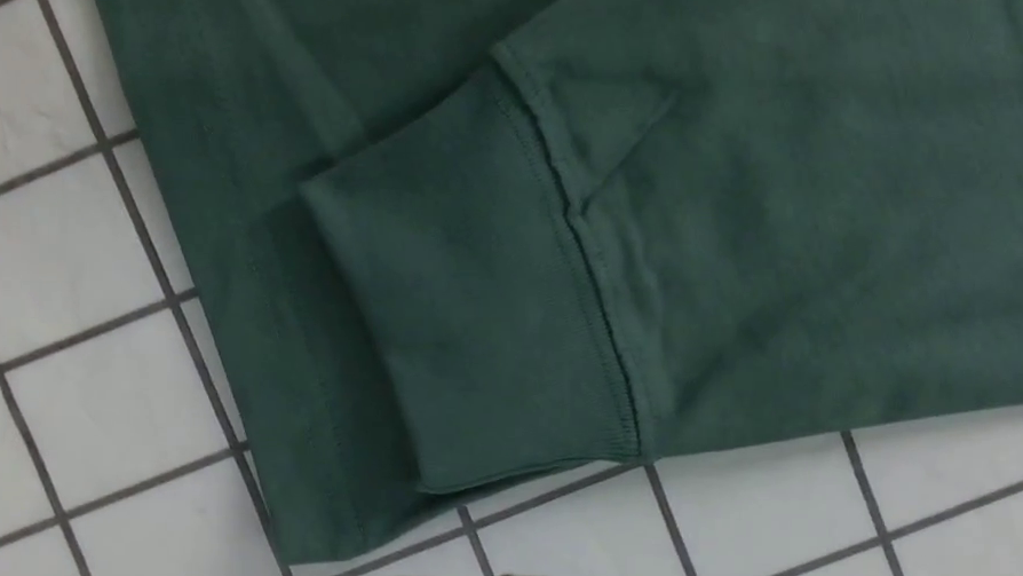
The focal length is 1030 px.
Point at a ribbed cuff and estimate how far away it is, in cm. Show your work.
Position in the image: (438, 207)
Opposite edges: (406, 127), (544, 468)
Apparent size = √((544 − 406)² + (468 − 127)²) = 368 px
Physical size ≈ 9.3 cm
Depth = focal length × physical size ÷ apparent size = 1030 × 9.3 ÷ 368 = 26.0 cm
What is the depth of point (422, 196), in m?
0.26
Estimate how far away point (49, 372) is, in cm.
26.4
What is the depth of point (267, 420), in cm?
26.5
